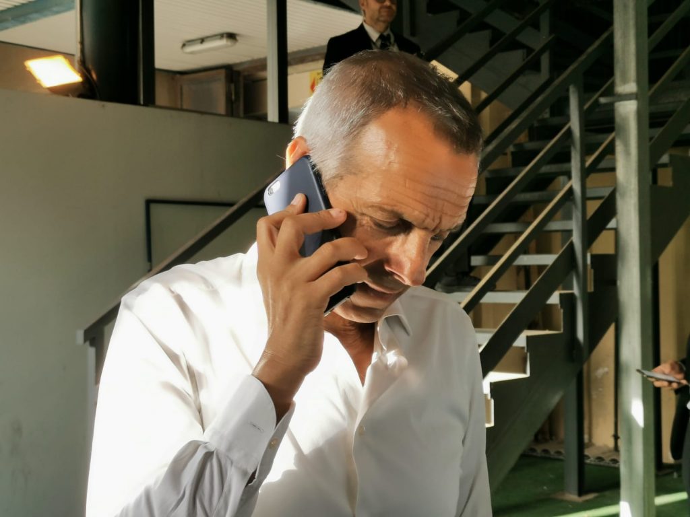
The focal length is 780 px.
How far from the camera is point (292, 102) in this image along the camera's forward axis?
9.40m

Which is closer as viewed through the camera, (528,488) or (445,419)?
(445,419)

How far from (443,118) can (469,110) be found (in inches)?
3.0

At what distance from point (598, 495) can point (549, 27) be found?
318cm

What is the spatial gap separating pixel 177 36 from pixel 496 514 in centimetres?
604

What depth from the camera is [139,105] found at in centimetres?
491

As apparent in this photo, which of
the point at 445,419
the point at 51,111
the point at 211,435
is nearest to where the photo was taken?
the point at 211,435

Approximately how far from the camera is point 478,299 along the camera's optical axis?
3223mm

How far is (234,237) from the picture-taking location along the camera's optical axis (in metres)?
5.39

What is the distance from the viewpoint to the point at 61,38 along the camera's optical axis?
844 centimetres

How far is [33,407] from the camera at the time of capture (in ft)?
14.6

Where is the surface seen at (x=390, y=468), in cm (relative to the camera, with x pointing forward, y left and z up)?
(124, -7, -33)

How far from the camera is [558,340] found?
3787 mm

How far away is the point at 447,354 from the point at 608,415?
17.8 feet

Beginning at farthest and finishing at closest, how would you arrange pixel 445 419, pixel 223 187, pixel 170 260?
pixel 223 187 > pixel 170 260 > pixel 445 419

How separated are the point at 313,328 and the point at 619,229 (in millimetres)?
3046

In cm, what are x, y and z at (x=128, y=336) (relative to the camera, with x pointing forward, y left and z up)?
(111, 31, -11)

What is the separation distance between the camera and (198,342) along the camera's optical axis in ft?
3.76

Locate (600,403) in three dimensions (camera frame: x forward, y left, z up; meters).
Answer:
(6.39, -2.09, -1.19)

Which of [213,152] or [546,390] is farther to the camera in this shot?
[213,152]

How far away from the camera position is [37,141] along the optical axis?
4461mm

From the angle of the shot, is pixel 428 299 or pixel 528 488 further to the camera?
pixel 528 488

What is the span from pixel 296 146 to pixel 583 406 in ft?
15.4
